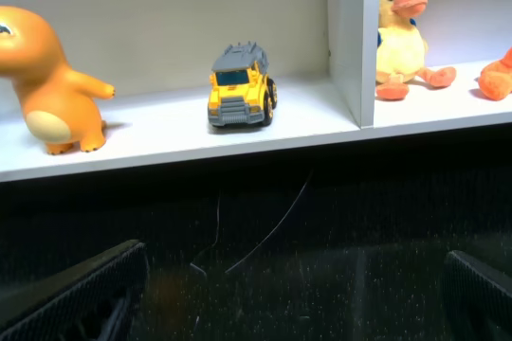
Can I get the width of the truck?
Answer:
0.07 m
What's the straight distance from the divider @ (350, 57) over to the truck @ (241, 85)?
Answer:
Estimated: 0.11 m.
Distance of the divider from the lens?
Answer:
0.30 m from the camera.
